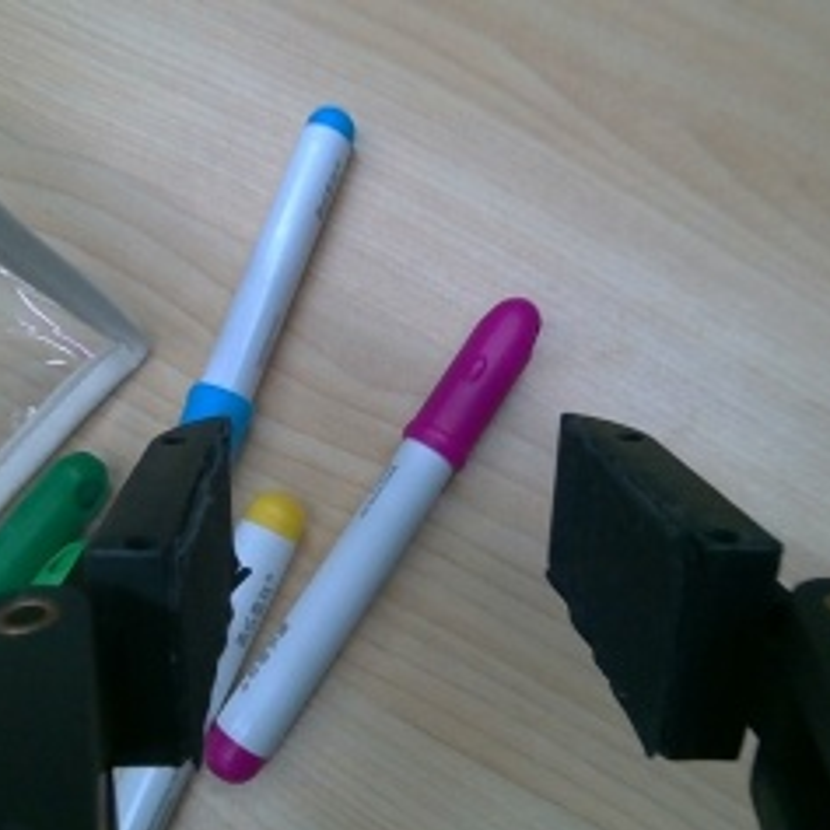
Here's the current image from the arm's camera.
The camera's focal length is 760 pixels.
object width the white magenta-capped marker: 0.5 in
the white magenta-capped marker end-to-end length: 5.4 in
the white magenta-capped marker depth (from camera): 7.2 in
